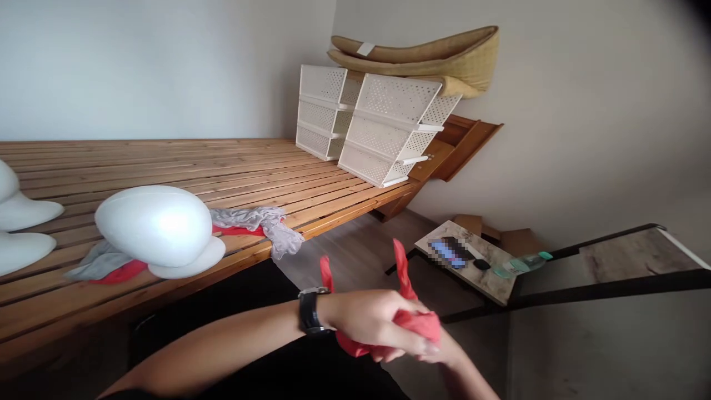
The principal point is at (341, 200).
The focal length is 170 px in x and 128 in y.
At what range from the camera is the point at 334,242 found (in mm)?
1235

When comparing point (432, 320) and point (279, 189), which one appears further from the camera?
point (279, 189)

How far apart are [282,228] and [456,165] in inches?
47.80

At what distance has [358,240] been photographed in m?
1.306

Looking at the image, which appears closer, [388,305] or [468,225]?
[388,305]

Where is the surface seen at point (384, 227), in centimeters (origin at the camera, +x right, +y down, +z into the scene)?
(36.4, 30.1, 146.5)

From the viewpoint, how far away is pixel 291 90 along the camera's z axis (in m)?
1.429

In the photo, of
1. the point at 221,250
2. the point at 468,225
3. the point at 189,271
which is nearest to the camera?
the point at 189,271

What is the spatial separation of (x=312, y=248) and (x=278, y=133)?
1.367 meters

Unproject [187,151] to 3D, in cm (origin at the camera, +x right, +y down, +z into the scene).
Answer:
(-92.7, -38.9, 103.4)

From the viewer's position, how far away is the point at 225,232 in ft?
1.935

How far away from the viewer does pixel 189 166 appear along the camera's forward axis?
0.896 m

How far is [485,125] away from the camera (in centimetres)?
100.1

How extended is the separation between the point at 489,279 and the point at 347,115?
1543 millimetres

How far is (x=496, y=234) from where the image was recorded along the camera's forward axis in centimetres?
120.1

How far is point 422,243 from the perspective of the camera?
81.9cm

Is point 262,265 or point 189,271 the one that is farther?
point 262,265

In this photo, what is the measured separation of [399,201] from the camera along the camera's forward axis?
1.266 m

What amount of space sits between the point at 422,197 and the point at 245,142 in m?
1.586

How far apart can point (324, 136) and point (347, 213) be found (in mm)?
766

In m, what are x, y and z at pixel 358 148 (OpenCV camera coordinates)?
(0.106, -0.432, 1.066)

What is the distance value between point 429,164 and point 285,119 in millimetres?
1317

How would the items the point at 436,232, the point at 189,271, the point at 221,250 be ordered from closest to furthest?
the point at 189,271, the point at 221,250, the point at 436,232
